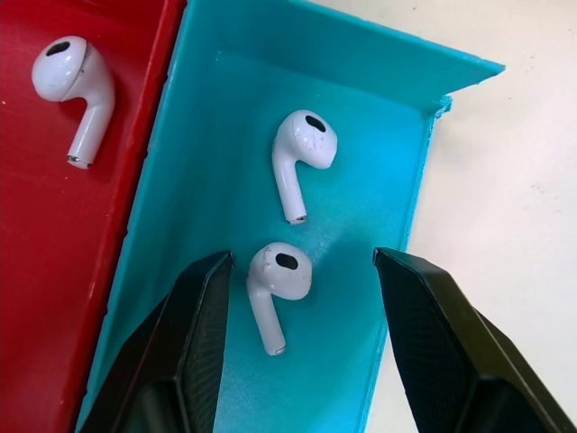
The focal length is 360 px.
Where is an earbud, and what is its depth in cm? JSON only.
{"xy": [281, 270], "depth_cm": 9.1}
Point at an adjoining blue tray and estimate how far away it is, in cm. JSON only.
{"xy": [255, 60], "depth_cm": 11.1}
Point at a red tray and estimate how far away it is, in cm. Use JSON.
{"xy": [65, 212], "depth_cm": 10.9}
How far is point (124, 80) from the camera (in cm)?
10.9
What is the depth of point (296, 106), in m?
0.11
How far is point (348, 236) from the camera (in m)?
0.11
